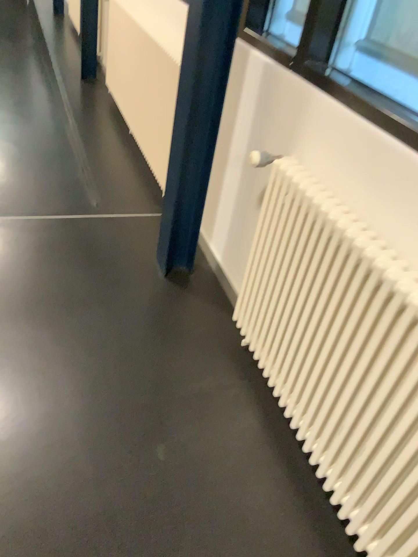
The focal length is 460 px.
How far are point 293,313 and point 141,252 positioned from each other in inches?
44.1

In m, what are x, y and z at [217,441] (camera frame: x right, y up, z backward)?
(0.03, -0.59, -1.62)

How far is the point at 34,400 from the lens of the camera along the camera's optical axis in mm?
1628

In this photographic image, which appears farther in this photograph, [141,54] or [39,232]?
[141,54]

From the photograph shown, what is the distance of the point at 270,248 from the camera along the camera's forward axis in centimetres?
170

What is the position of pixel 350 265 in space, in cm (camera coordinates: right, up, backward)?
(39, 2, -127)

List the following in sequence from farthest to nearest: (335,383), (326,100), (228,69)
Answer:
1. (228,69)
2. (326,100)
3. (335,383)

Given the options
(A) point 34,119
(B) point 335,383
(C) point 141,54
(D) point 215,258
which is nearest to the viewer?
(B) point 335,383

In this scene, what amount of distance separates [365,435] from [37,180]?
250 cm

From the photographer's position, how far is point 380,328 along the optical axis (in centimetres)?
116

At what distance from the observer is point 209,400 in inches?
69.1

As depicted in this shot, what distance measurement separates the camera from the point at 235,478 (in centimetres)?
152

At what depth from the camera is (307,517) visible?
4.76ft

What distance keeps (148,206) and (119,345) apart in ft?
3.81

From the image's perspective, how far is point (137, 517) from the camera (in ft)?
4.48

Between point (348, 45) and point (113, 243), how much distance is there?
1458 mm

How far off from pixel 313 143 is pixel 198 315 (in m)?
0.94

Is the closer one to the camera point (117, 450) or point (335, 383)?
point (335, 383)

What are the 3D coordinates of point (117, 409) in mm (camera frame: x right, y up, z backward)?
(-325, -489, -1657)

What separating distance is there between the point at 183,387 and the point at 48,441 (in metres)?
0.52

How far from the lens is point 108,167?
10.5 ft

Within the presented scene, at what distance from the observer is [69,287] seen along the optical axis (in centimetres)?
214

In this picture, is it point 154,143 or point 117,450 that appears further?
point 154,143
